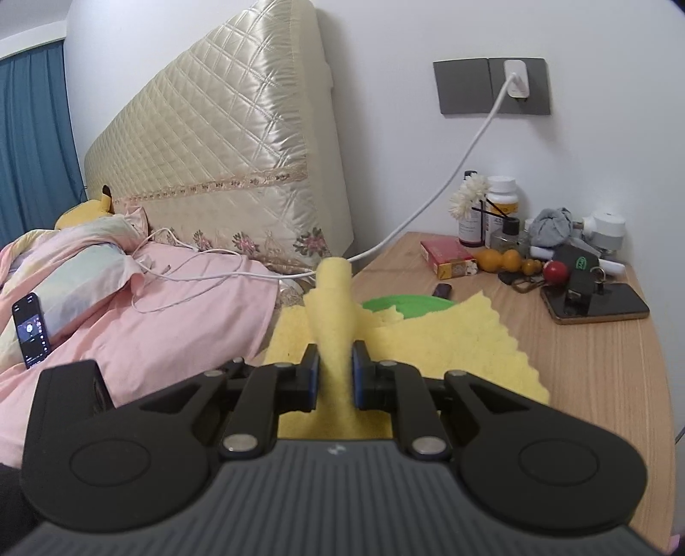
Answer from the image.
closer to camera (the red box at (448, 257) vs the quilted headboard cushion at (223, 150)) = the red box
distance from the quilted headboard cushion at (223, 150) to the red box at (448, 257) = 43.0 cm
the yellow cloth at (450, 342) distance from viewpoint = 15.6 cm
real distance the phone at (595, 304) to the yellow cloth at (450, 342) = 24.7 cm
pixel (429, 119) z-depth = 43.6 cm
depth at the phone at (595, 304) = 26.0 cm
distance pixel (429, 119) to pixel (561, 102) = 20.7 cm
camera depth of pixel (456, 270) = 37.9 cm
